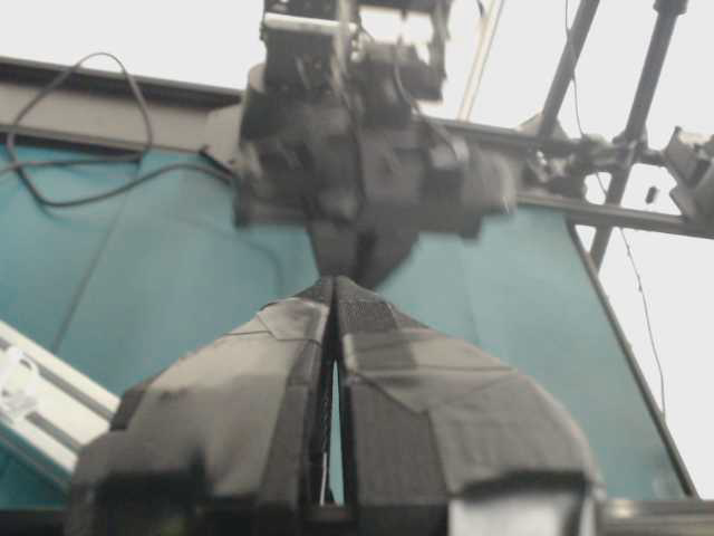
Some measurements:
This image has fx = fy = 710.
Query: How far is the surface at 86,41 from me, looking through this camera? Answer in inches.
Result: That's 45.4 in.
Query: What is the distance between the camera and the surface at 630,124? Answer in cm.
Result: About 82.6 cm.
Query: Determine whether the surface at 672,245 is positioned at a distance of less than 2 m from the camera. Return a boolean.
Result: true
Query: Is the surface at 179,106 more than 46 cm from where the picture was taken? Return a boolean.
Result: true
